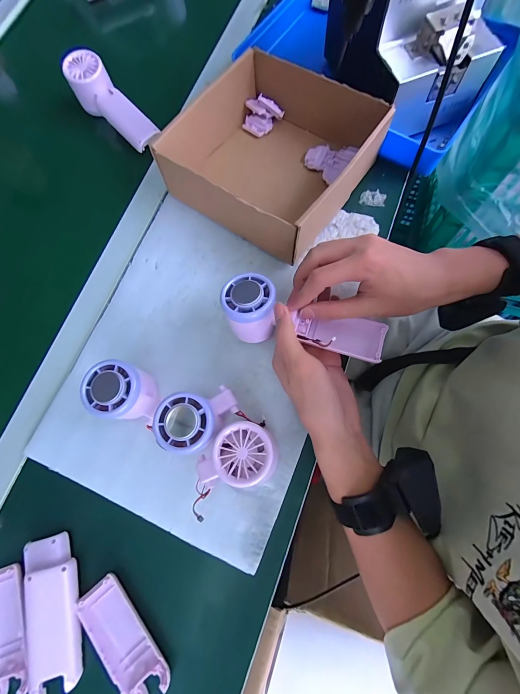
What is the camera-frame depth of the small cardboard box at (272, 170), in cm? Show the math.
Edges: (189, 104), (348, 199)
Physical size across the view: about 22.6 cm
Apparent size = sqrt((348 - 189)^2 + (199 - 104)^2) = 185 px
Focal length: about 310 px
Distance from the camera = focal length * physical size / apparent size = 310 * 22.6 / 185 = 37.9 cm
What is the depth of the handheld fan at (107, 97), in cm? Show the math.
Edges: (67, 53), (145, 148)
Physical size across the view: about 17.4 cm
Apparent size = sqrt((145 - 67)^2 + (148 - 53)^2) = 123 px
Distance from the camera = focal length * physical size / apparent size = 310 * 17.4 / 123 = 43.9 cm
